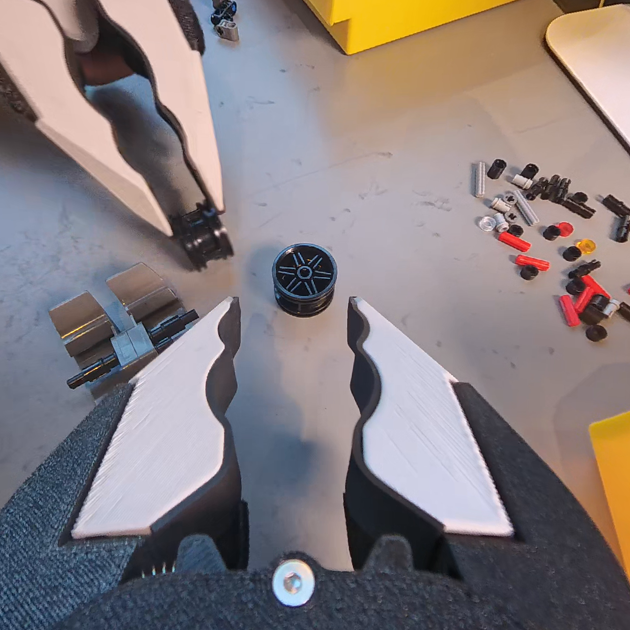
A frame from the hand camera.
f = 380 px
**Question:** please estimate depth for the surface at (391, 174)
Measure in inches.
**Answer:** 9.1 inches

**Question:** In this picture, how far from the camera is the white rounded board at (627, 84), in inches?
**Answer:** 10.3 inches

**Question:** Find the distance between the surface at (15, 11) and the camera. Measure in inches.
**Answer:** 5.5 inches

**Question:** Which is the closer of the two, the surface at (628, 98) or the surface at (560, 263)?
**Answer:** the surface at (560, 263)

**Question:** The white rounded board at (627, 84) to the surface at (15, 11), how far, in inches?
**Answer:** 13.2 inches

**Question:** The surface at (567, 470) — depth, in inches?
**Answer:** 6.4 inches

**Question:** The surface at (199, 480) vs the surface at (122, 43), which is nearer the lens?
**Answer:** the surface at (199, 480)

